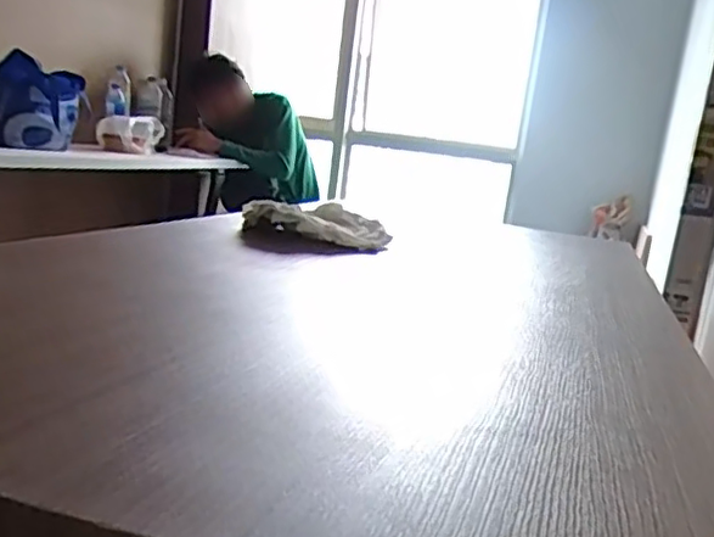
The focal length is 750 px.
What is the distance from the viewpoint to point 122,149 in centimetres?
227.7

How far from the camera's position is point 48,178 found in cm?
190.8

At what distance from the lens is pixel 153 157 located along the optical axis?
2.444 meters

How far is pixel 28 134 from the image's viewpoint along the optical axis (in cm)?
192.7

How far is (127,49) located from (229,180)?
58.7 cm

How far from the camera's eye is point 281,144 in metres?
2.827

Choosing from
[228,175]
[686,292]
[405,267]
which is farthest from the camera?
[228,175]

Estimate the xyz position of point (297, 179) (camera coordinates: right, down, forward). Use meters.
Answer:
(-0.228, -0.337, 2.887)

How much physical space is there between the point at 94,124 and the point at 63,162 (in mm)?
295

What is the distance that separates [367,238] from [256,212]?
14.0cm

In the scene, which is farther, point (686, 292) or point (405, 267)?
point (686, 292)

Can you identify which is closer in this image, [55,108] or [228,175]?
[55,108]

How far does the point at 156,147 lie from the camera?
2.473 m

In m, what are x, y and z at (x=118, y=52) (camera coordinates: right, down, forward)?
(-0.843, -0.759, 2.702)

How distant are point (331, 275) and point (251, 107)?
6.868 feet

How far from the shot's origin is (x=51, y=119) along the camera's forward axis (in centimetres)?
194.6

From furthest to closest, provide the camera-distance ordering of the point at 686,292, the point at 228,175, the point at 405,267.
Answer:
the point at 228,175 > the point at 686,292 > the point at 405,267

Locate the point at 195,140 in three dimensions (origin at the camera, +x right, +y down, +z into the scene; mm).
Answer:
(-563, -443, 2641)

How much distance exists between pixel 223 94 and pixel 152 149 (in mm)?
401

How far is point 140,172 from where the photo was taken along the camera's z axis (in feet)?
7.502

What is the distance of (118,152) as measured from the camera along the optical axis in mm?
2277

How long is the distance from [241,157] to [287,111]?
0.276 meters
